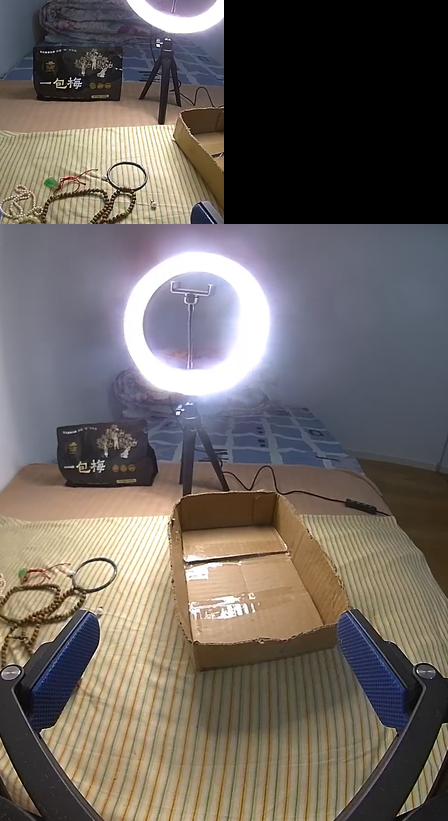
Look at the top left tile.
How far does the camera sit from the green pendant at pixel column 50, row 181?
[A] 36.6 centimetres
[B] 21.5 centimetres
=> [A]
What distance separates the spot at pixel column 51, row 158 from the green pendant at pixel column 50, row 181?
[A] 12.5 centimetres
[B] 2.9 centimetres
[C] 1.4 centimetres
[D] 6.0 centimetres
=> [D]
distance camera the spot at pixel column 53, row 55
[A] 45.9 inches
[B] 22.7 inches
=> [B]
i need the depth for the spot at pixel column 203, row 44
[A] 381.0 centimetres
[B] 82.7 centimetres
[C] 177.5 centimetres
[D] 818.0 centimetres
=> [C]
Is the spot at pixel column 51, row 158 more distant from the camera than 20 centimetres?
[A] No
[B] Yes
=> [B]
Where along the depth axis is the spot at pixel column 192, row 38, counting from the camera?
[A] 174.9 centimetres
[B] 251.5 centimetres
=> [A]
